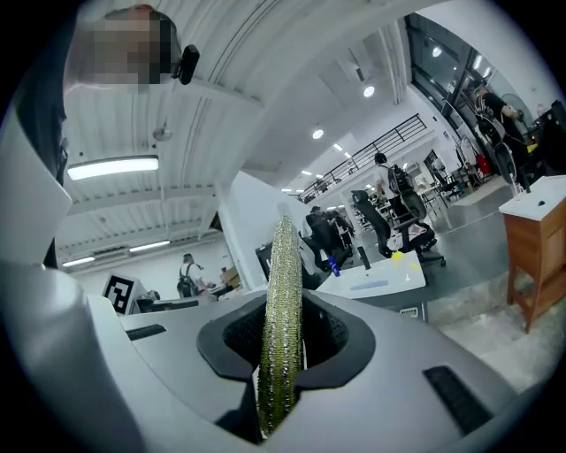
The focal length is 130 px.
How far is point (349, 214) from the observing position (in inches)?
243.10

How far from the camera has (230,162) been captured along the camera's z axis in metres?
1.913

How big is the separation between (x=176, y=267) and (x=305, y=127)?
7.064 m

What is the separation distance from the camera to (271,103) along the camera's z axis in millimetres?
1180

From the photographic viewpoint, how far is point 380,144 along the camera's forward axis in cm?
469.8

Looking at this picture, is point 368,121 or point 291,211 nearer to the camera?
point 291,211

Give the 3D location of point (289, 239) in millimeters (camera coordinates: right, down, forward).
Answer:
(0, 10, 103)

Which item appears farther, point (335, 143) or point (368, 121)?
point (335, 143)

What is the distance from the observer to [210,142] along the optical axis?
158.6 cm

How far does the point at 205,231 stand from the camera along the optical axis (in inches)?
157.35

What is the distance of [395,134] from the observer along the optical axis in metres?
4.172

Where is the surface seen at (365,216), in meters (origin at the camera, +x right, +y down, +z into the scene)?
(0.769, -0.100, 1.255)

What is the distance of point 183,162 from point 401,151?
7.161 meters

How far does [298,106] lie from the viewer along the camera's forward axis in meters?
3.772

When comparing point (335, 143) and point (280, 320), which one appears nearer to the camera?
point (280, 320)

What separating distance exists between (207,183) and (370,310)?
3056 millimetres

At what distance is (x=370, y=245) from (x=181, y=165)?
172.66 inches

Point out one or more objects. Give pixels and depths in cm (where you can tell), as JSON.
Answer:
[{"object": "pale blue plate", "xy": [369, 286], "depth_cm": 68.0}, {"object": "wooden cabinet", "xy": [534, 257]}, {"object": "flat yellow-green scrubber", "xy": [284, 264], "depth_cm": 9.1}, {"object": "pale marbled floor", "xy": [491, 341]}, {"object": "blue bottle", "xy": [332, 263], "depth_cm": 104.4}, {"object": "white bench", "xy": [401, 278], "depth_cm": 55.8}]
